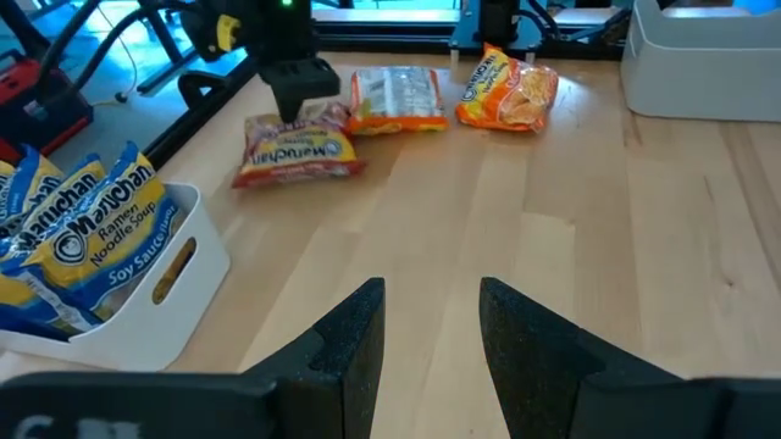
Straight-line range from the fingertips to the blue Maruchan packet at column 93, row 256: 252 millimeters.
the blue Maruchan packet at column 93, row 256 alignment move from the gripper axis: Left by 206 millimeters, down by 52 millimeters.
